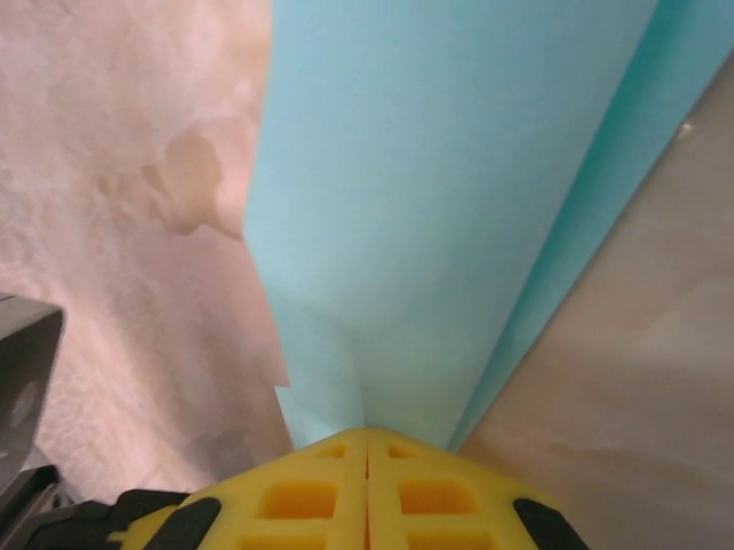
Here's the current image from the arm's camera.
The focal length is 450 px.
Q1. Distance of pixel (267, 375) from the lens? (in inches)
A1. It's roughly 4.8 inches from the lens.

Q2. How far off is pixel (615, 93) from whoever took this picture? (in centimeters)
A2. Roughly 5.1 centimeters.

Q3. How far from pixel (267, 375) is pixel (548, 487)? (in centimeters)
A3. roughly 7.4 centimeters

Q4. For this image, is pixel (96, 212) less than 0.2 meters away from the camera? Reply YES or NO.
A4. YES

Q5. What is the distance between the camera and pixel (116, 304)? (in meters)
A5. It's roughly 0.177 meters from the lens.

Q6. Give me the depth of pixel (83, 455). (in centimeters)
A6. It's about 31.3 centimeters away.

